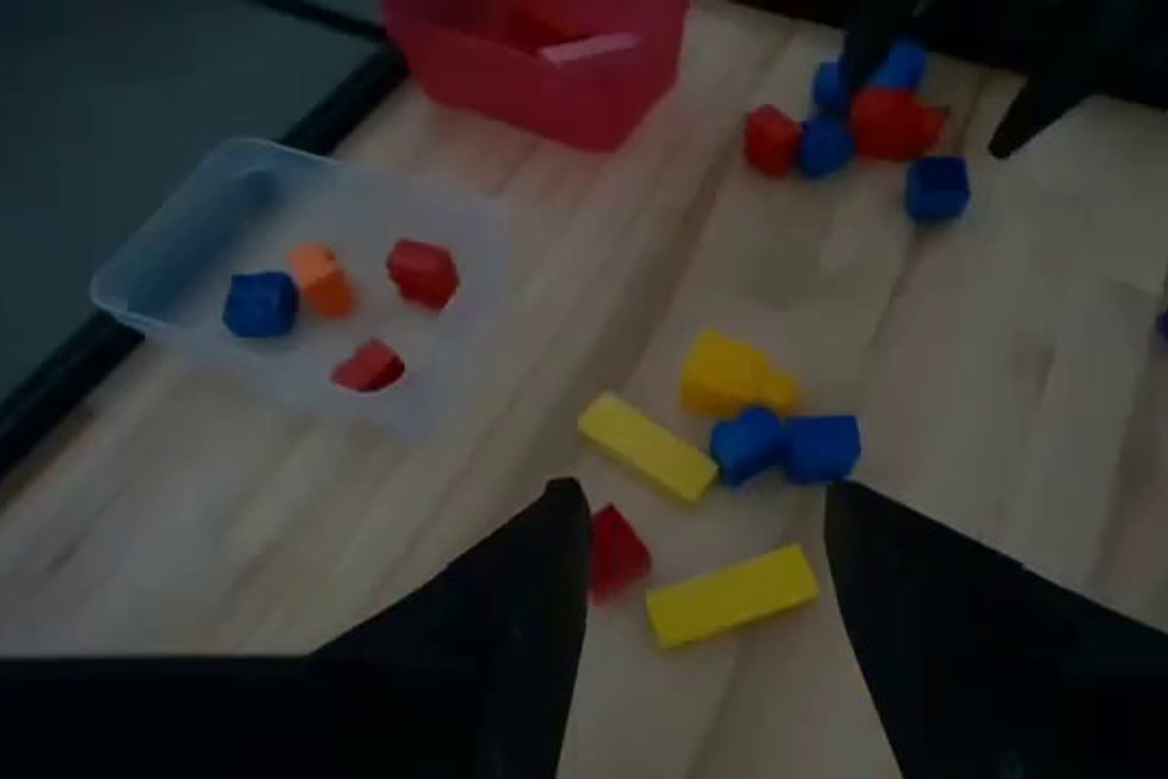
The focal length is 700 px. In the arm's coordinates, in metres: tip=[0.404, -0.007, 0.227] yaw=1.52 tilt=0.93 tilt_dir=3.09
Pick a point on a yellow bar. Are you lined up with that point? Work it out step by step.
Yellow bar: pixel (732, 596)
Where the gripper would land if lowered vertically: (680, 732)
Offset right in the picture ≈ 0.023 m
Offset up in the picture ≈ 0.053 m
Picture right, in the arm's axes = (cos(yaw), sin(yaw)) = (cos(1.52), sin(1.52)) = (0.051, 0.999)
Picture up, in the arm's axes = (-sin(yaw), cos(yaw)) = (-0.999, 0.051)
Move = offset right × picture right + offset up × picture up = 0.023 × (0.051, 0.999) + 0.053 × (-0.999, 0.051) = (-0.052, 0.026) m
Goal = tip + move = (0.404, -0.007) + (-0.052, 0.026) = (0.352, 0.019) m
Distance to move = √((-0.052)² + 0.026²) = 0.058 m
Lined up (within 0.02 m)? 0.058 ≥ 0.02, so no
